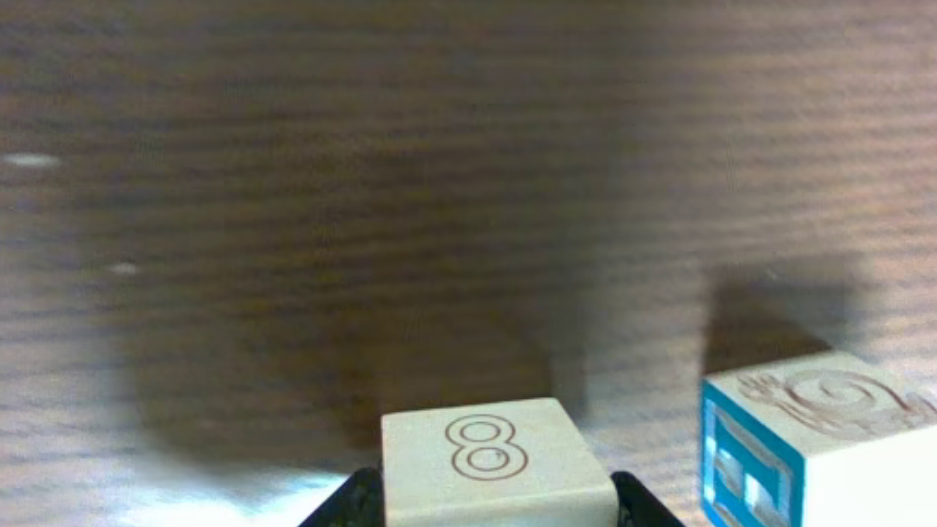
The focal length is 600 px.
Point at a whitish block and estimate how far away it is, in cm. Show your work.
Pixel: (499, 511)
Edge pixels: (385, 510), (616, 510)
Apparent size = 616 - 385 = 231 px
Physical size ≈ 3.0 cm
Distance from the camera = focal length × physical size / apparent size = 600 × 3.0 / 231 = 7.8 cm
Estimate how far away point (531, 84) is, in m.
0.091
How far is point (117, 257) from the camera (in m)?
0.085
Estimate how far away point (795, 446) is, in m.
0.088
